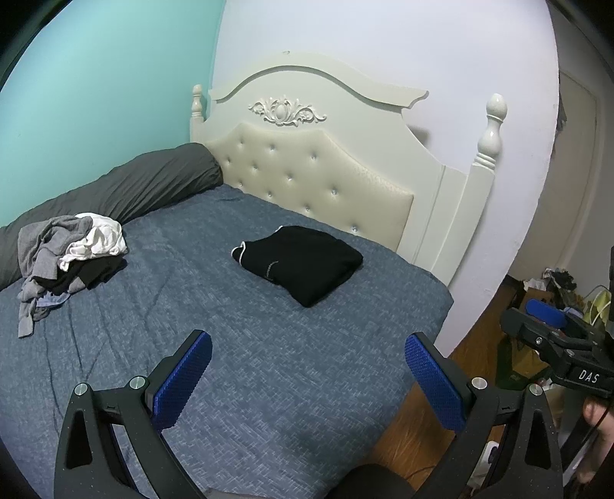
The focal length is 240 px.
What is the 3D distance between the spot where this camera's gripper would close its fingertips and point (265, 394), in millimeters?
310

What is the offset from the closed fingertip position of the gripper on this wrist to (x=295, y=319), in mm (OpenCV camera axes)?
(-29, 87, 373)

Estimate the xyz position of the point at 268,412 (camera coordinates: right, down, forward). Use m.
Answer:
(-0.066, 0.246, 0.333)

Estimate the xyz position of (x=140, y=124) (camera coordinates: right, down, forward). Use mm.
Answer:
(-882, -727, 845)

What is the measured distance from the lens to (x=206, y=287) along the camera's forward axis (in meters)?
0.568

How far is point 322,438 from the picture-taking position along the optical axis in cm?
29.7

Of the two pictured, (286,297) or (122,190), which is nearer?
(286,297)

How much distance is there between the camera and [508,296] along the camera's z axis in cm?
142.1

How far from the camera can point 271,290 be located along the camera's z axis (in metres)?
0.569

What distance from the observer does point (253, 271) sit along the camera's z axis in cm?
61.1

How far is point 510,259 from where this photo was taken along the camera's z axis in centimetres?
54.4

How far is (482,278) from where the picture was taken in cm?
62.8

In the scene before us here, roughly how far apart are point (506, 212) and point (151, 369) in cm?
96.4

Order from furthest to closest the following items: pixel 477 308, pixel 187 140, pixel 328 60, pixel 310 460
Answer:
pixel 187 140 > pixel 477 308 > pixel 328 60 > pixel 310 460

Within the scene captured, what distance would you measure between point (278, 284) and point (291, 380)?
0.245m

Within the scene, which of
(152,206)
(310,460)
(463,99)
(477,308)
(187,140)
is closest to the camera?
(310,460)

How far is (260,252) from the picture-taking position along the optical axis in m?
0.628

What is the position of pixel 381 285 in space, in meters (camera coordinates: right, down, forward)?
(0.187, 0.058, 0.594)

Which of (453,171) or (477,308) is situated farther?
(477,308)

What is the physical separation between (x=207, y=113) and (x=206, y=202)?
2.117 ft

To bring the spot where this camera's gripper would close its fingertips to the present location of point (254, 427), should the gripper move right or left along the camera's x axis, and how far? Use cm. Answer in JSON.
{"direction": "left", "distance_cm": 8.8}

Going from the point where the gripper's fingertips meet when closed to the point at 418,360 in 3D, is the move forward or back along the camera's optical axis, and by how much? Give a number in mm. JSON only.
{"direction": "back", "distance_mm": 35}

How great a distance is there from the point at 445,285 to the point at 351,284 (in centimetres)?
30.9

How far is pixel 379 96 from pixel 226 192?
0.758 meters

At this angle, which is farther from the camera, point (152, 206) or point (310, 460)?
point (152, 206)

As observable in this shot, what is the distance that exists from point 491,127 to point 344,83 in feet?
1.426

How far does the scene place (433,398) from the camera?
78 millimetres
